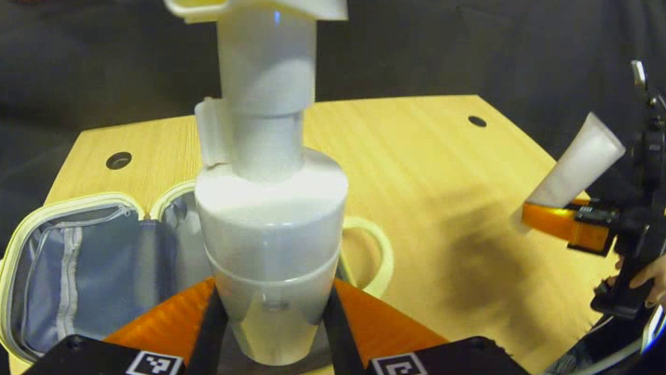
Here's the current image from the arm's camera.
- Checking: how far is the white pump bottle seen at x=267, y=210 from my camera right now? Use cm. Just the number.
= 8
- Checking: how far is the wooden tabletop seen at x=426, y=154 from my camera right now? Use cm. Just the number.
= 62
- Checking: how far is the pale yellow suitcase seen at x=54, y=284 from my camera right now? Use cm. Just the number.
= 25
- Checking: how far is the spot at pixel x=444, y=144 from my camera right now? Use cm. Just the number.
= 66
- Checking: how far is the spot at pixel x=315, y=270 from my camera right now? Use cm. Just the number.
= 10
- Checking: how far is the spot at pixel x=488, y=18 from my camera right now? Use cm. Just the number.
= 59
